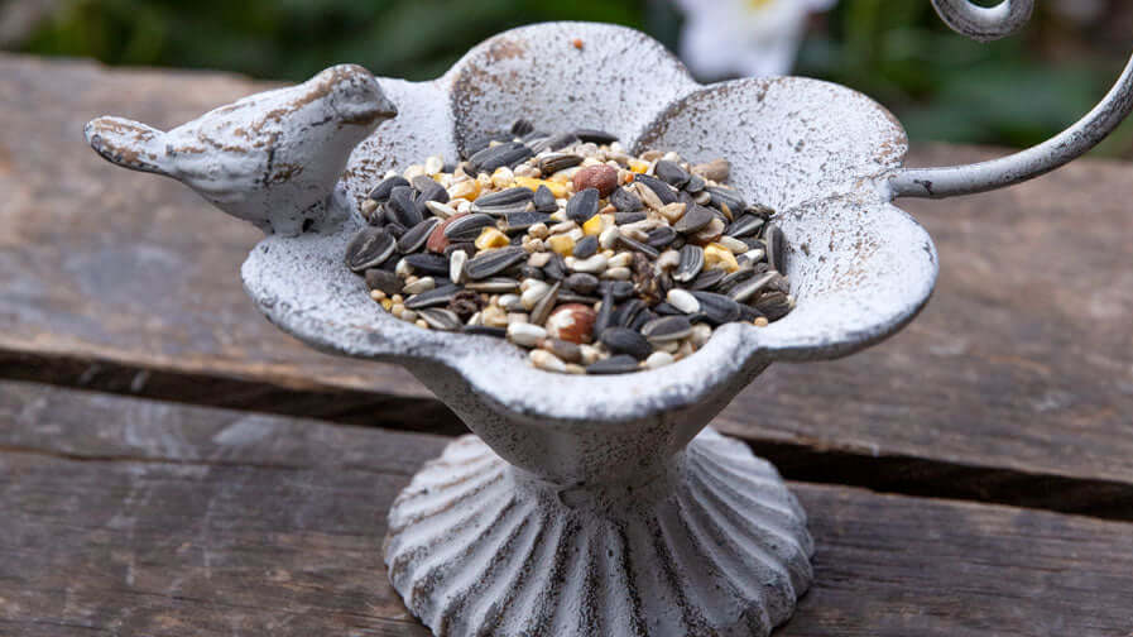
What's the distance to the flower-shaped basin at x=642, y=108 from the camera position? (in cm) 39.3cm
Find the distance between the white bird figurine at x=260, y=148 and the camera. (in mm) 346mm
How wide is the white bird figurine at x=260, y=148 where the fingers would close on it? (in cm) 2.2cm
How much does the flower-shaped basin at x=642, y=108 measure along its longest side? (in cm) 11.1cm
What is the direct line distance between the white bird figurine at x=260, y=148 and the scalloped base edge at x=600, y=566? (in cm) 9.3cm
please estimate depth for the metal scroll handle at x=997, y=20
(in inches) 13.9in
